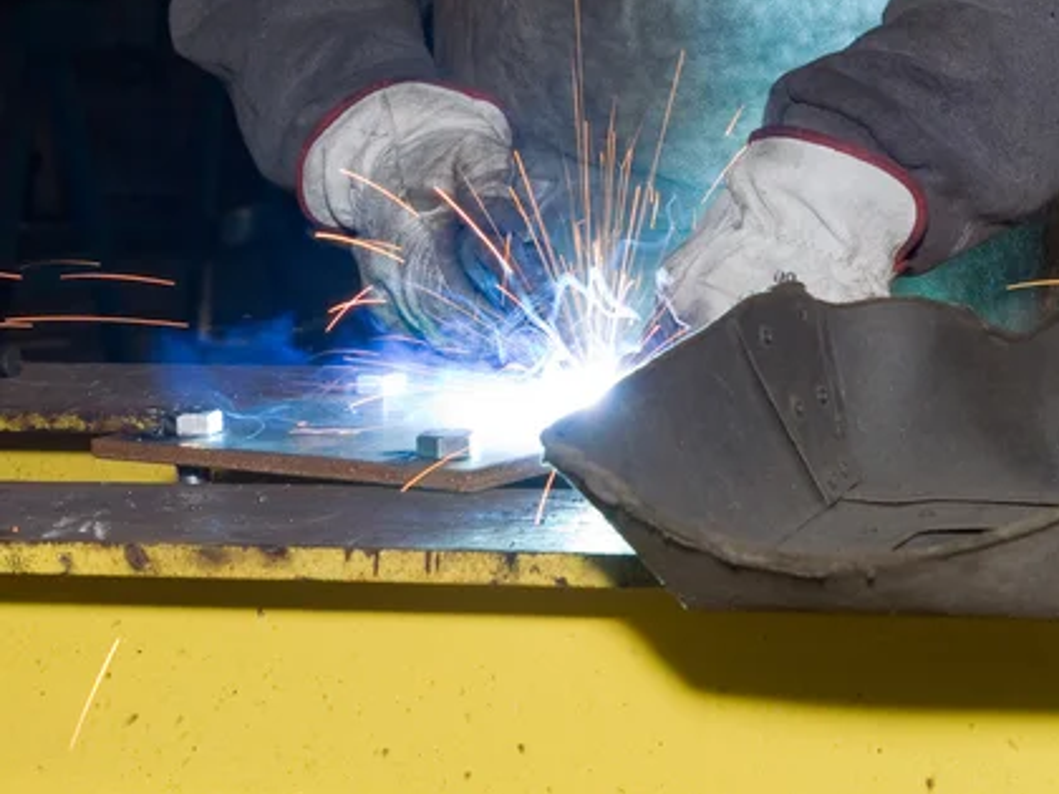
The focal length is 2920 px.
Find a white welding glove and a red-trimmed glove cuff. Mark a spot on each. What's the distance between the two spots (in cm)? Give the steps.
White welding glove: at (414, 215), depth ≈ 169.9 cm
Red-trimmed glove cuff: at (351, 104), depth ≈ 174.6 cm
Gap in the image plane ≈ 8.2 cm
Depth gap = 174.6 - 169.9 = 4.7 cm
Straight-line distance = sqrt(gap in the image plane^2 + depth gap^2) = sqrt(8.2^2 + 4.7^2) = 9.5 cm
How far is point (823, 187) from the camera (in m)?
1.52
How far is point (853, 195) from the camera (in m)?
1.53
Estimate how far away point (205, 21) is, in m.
1.85
